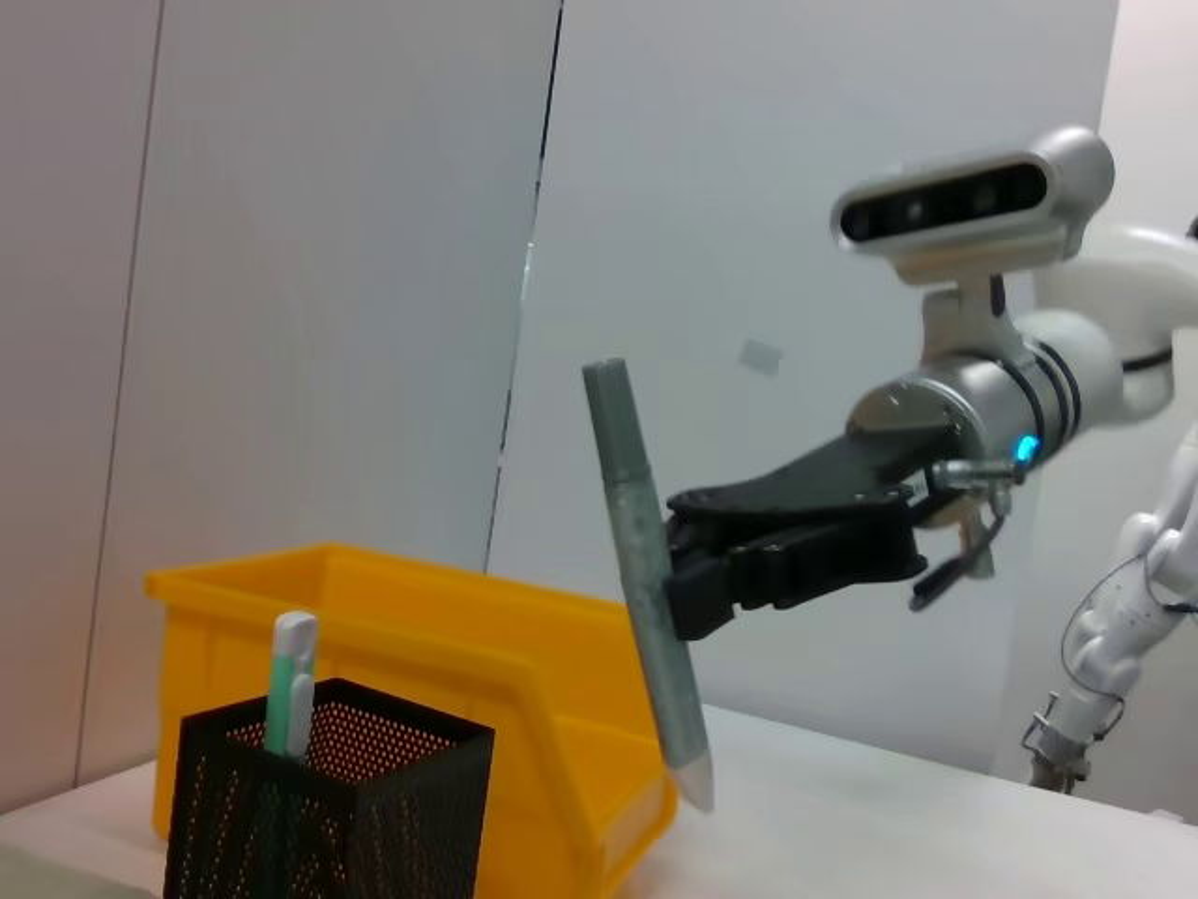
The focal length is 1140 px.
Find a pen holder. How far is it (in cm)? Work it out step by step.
Location: (319, 796)
Endpoints: (176, 789), (487, 789)
Span in pixels = 487 - 176 = 311 px
Physical span ≈ 9.6 cm
Distance = focal length · physical span / span in pixels = 1140 · 9.6 / 311 = 35.2 cm
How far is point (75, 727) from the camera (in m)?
0.55
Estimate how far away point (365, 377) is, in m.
0.72
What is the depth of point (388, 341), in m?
0.74
